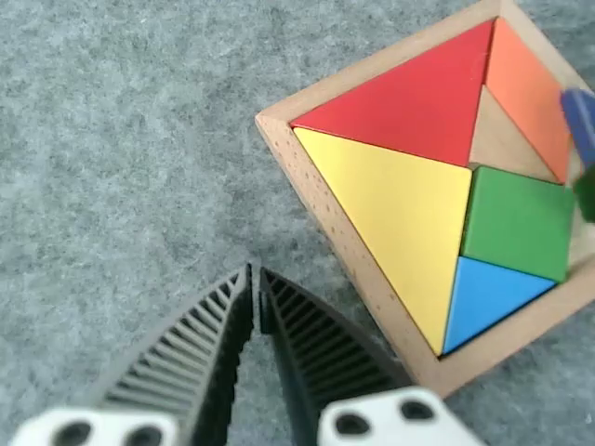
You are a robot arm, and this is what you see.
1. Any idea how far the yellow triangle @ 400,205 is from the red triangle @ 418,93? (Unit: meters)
That's roughly 0.05 metres.
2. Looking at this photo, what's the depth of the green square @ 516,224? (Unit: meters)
Maybe 0.15 metres.
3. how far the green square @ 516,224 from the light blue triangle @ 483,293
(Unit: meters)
About 0.03 metres apart.
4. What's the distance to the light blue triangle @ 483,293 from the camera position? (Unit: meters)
Somewhere near 0.14 metres.
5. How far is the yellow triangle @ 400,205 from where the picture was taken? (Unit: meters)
Roughly 0.15 metres.
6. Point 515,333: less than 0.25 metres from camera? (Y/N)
Y
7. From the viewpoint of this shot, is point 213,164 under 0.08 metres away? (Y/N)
N
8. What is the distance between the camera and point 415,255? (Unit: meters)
Looks like 0.15 metres.
